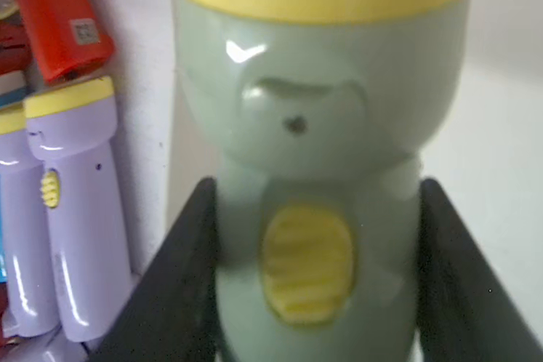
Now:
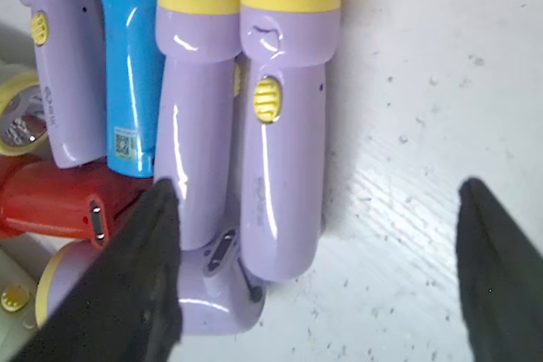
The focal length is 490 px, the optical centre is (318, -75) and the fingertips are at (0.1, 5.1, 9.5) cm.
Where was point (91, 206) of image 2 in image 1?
out of view
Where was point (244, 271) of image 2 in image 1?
[68, 338]
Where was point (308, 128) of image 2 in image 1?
[91, 203]
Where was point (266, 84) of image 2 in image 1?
[48, 176]
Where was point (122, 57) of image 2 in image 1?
out of view
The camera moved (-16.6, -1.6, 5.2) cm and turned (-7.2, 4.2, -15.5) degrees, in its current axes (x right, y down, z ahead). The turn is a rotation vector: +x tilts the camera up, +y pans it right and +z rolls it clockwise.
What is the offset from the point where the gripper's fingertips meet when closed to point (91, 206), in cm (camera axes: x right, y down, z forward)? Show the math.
In image 1: out of view, so can't triangulate
Depth ≈ 25.4 cm
Right of the camera ≈ -11.8 cm
Down from the camera ≈ 13.6 cm
Offset = (right, down, depth) − fingertips = (-11.8, 13.6, 25.4) − (0.1, 5.1, 9.5) = (-11.9, 8.5, 15.9) cm
Between the fingers? no
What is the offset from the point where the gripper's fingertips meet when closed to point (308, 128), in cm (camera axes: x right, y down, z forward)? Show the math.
In image 1: (91, 203)
Lens distortion: small
Without the rotation = (91, 203) rotated by (7.2, -4.2, 15.5) degrees = (2, 64)
Disparity in x = 2 − 308 = -306 px
Pixels from centre = 2 − 318 = -316 px
Depth = (focal length × move right − pixels from centre × move ahead) / disparity = (490 × (-16.6) − (-316) × 5.2) / (-306) = (-8134 − (-1643.2)) / (-306) = -6490.8 / (-306) = 21.2 cm
Right of the camera ≈ -0.4 cm
Down from the camera ≈ 8.2 cm
Offset = (right, down, depth) − fingertips = (-0.4, 8.2, 21.2) − (0.1, 5.1, 9.5) = (-0.5, 3.1, 11.7) cm
Between the fingers? no
